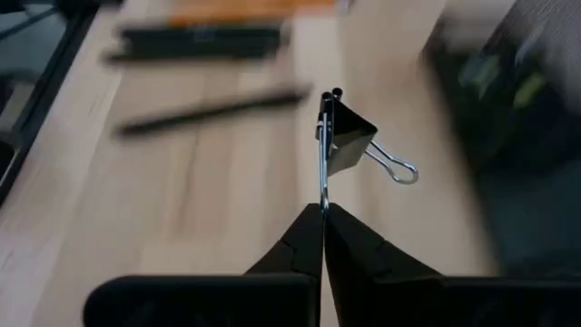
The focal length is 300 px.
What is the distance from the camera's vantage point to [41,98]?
0.722 feet

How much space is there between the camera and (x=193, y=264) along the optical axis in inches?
6.54

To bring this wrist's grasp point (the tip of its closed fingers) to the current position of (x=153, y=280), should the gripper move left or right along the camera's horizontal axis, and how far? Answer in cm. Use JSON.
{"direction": "left", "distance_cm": 2.8}

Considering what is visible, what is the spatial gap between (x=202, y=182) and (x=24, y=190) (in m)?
0.112

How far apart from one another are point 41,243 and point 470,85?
0.315m

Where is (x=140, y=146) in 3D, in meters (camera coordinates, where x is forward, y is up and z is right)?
(0.203, 0.013, -0.105)

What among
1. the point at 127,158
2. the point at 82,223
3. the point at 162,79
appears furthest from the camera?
the point at 162,79

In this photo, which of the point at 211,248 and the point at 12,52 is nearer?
the point at 211,248

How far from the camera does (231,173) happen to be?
19.6 centimetres

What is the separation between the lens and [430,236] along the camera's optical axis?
17.8cm

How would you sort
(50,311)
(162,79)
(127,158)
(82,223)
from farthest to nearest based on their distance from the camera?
(162,79), (127,158), (82,223), (50,311)

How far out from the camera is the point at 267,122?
8.54 inches

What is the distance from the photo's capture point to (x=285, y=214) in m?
0.183

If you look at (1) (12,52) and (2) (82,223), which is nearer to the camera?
(2) (82,223)

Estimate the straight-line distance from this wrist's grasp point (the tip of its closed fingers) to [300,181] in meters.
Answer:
0.086

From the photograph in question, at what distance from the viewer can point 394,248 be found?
68 mm

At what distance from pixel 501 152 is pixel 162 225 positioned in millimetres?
232

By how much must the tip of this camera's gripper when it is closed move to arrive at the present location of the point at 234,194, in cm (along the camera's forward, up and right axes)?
(7.9, -0.1, -4.7)

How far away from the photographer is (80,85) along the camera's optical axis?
0.228 meters

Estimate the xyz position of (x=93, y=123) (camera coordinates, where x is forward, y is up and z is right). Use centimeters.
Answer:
(21.1, 3.0, -14.4)

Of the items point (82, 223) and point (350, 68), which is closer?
point (82, 223)

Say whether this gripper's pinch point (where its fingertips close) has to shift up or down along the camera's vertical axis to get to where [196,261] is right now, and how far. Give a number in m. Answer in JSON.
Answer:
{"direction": "down", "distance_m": 0.037}

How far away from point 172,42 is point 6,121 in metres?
0.127

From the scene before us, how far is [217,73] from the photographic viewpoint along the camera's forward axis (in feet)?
0.785

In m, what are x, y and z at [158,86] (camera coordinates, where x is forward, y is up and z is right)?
(0.230, 0.062, -0.105)

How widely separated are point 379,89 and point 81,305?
0.795 feet

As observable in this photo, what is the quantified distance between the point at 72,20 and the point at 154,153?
17.8cm
